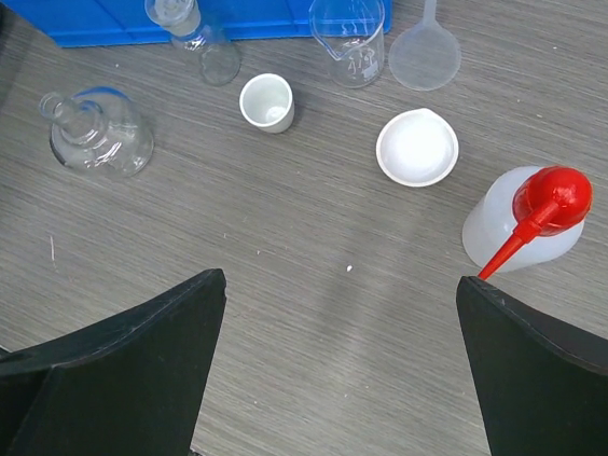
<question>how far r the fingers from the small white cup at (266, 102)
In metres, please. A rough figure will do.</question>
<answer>0.26</answer>
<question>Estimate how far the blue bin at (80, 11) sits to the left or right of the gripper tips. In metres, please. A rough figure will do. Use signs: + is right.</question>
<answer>-0.24</answer>
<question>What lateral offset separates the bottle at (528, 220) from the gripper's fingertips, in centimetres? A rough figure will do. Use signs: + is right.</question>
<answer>9</answer>
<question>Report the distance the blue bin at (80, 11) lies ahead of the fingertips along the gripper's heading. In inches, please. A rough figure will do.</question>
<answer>12</answer>
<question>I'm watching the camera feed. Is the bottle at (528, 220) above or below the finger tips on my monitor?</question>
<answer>above</answer>
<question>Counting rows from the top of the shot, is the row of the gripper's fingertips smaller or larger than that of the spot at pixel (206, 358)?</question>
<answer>smaller</answer>
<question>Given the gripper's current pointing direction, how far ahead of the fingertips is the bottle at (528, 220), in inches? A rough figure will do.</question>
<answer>2</answer>
